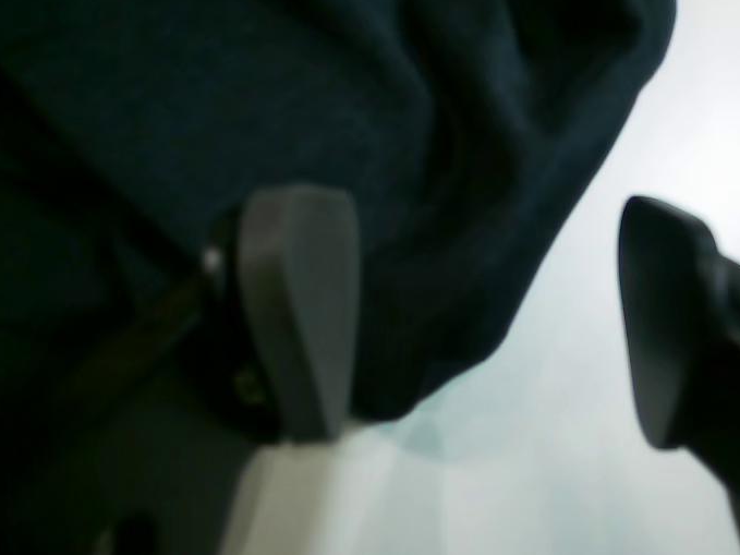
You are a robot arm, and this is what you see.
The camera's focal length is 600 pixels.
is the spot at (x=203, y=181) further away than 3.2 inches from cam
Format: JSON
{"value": true}
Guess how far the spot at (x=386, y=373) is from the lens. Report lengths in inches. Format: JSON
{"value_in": 6.0}
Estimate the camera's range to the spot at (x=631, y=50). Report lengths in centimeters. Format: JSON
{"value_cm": 16.8}
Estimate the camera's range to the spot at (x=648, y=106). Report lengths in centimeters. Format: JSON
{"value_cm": 18.6}
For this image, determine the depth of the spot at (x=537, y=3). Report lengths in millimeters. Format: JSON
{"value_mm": 175}
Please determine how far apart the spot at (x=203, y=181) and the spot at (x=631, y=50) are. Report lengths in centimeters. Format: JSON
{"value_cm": 12.6}
